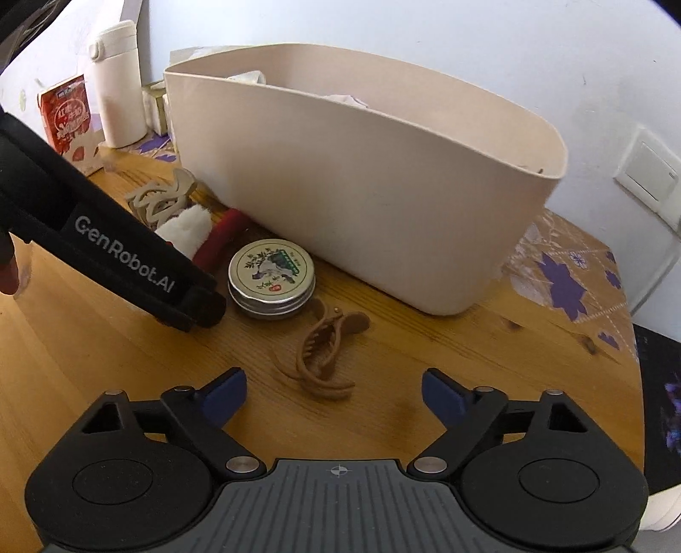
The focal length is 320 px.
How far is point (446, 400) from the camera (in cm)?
10.4
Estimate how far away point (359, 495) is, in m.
0.050
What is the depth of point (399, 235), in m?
0.150
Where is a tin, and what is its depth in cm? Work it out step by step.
Position in the image: (273, 276)
Opposite edges: (228, 279), (315, 279)
Apparent size = 315 − 228 = 87 px
Real size ≈ 4.9 cm
Distance from the camera = focal length × real size / apparent size = 320 × 4.9 / 87 = 18.0 cm
